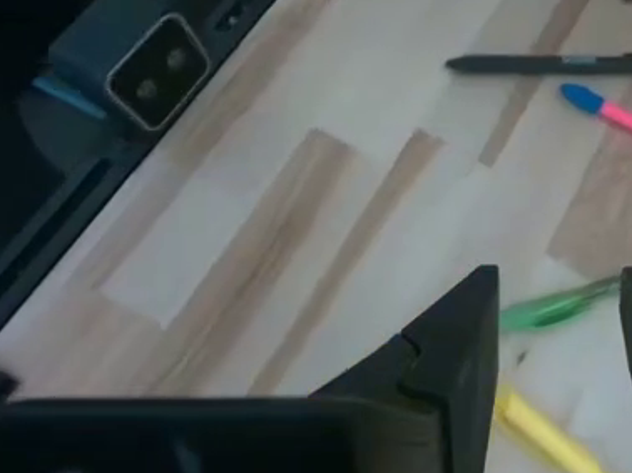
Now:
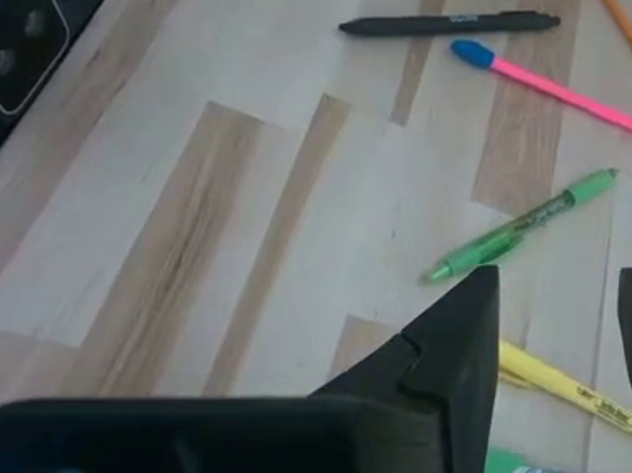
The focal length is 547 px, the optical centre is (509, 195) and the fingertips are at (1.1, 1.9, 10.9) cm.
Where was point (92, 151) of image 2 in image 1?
[210, 164]
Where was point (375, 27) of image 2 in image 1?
[481, 65]
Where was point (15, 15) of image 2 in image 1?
[159, 52]
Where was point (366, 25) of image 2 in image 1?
[473, 63]
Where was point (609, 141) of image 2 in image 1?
out of view
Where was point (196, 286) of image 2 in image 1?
[264, 297]
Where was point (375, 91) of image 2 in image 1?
[469, 129]
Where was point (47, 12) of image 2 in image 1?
[189, 48]
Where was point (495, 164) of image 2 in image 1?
[582, 218]
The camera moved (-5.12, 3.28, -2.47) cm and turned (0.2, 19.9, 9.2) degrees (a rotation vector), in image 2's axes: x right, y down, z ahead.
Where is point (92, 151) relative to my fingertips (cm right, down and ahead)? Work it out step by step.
Match in image 1: (210, 164)
Lens distortion: small
Without the rotation = (210, 164) rotated by (-0.2, -19.9, -9.2) degrees = (-111, 239)
Parallax in x = -111 - 92 = -203 px
Pixels from centre = -111 - 509 = -620 px
Depth = (focal length · move right - pixels from centre · move ahead) / parallax = (547 · (-5.12) - (-620) · (-2.47)) / (-203) = (-2800.64 - 1531.4) / (-203) = -4332.04 / (-203) = 21.3 cm
Right of the camera ≈ -16.5 cm
Down from the camera ≈ -1.7 cm
Offset = (right, down, depth) - fingertips = (-16.5, -1.7, 21.3) - (1.1, 1.9, 10.9) = (-17.6, -3.6, 10.4) cm
Between the fingers? no
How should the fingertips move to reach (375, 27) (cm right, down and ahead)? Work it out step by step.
Match in image 1: (481, 65)
Lens distortion: small
Without the rotation = (481, 65) rotated by (-0.2, -19.9, -9.2) degrees = (256, 78)
Parallax in x = 256 - 375 = -119 px
Pixels from centre = 256 - 509 = -253 px
Depth = (focal length · move right - pixels from centre · move ahead) / parallax = (547 · (-5.12) - (-253) · (-2.47)) / (-119) = (-2800.64 - 624.91) / (-119) = -3425.55 / (-119) = 28.8 cm
Right of the camera = (x - centre x) · depth / focal length = (375 - 509) · 28.8 / 547 = -7.1 cm
Down from the camera = (y - centre y) · depth / focal length = (27 - 195) · 28.8 / 547 = -8.8 cm
Offset = (right, down, depth) - fingertips = (-7.1, -8.8, 28.8) - (1.1, 1.9, 10.9) = (-8.2, -10.7, 17.9) cm
Between the fingers? no
